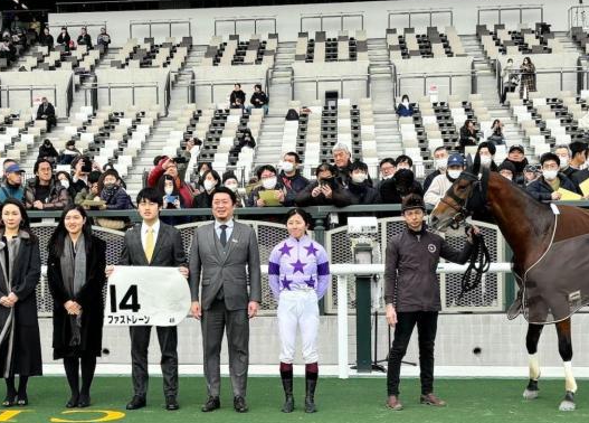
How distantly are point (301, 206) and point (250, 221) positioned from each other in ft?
1.85

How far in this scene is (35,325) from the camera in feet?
33.9

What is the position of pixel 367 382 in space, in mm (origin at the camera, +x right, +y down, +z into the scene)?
(684, 1610, 11600)

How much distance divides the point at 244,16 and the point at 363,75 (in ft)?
31.1

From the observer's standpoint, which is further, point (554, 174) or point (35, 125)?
point (35, 125)

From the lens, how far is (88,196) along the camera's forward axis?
13.8 m

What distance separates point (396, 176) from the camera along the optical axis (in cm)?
1305

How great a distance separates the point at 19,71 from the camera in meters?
37.3

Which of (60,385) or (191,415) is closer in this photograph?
(191,415)

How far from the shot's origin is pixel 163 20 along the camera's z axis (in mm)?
42486

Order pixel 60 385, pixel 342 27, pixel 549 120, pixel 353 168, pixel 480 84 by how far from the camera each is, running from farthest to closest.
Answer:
pixel 342 27
pixel 480 84
pixel 549 120
pixel 353 168
pixel 60 385

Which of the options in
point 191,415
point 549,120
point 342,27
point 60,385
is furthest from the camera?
point 342,27

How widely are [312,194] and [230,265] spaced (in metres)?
2.96

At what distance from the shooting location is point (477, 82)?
33351 millimetres

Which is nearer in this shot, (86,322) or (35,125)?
(86,322)

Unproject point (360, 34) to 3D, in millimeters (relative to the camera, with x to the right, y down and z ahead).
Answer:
(2117, -5688, 38804)

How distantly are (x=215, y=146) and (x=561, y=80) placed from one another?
10.4 m

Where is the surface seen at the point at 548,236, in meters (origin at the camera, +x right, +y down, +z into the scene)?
(2.06, 0.20, 9.99)

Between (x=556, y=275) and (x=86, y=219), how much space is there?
4000mm

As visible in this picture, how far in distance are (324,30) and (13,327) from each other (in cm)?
3209

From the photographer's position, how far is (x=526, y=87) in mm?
31491

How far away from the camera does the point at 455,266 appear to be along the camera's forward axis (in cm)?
1138

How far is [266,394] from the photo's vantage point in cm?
1100
